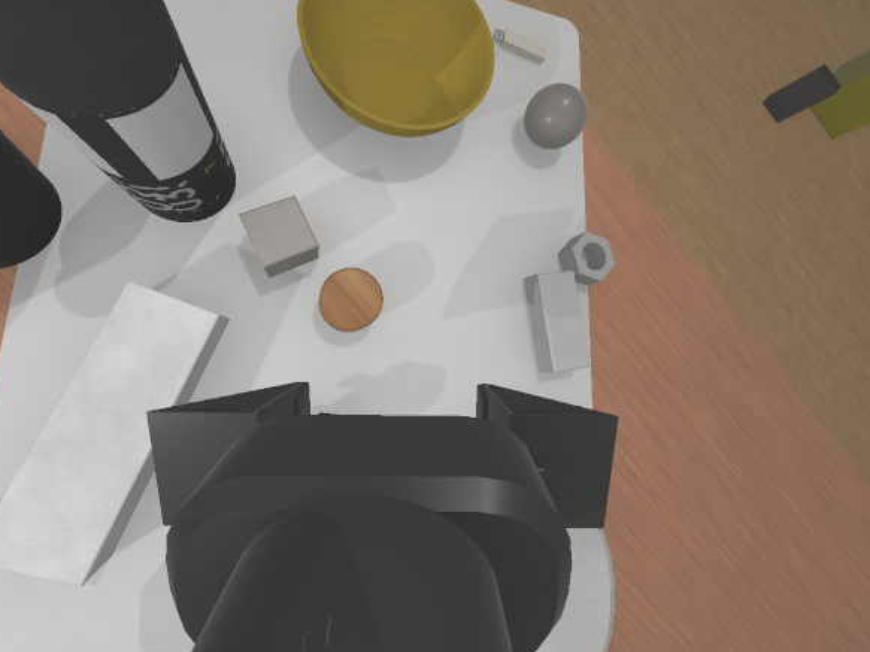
I want to touch the cube located at (281, 236). How should I move, in my own frame? Answer: I'd say 0.061 metres to the left, 0.071 metres up and 0.045 metres forward.
How far forward must the end effector still travel before its fingertips come level with the ball? Answer: Looks like 0.114 metres.
Looking at the image, how far left or right of the fingertips is the bottle? Answer: It comes to 0.078 metres to the left.
If you want to line up with the block located at (557, 321), is it a left or a right move? Answer: Right, that's it.
hand lined up w/ the cylinder to within 0.02 metres? True or false? Answer: false
Q: fingertip offset to the nut in gripper frame? Answer: It needs 0.142 metres to the right, 0.054 metres up and 0.124 metres forward.
